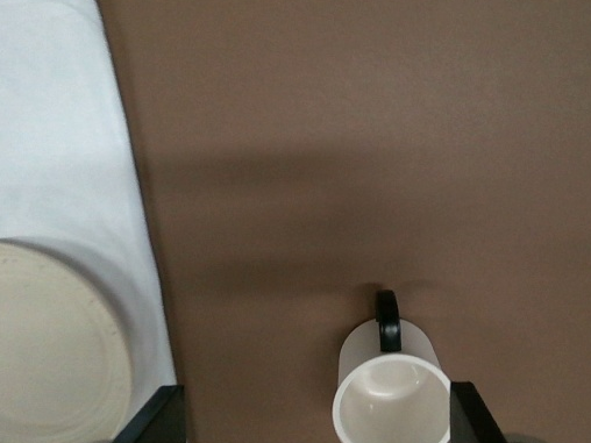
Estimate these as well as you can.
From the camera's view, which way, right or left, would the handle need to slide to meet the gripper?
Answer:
Left
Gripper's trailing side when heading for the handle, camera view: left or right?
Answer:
Left
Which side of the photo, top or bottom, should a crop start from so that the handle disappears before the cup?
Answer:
Top
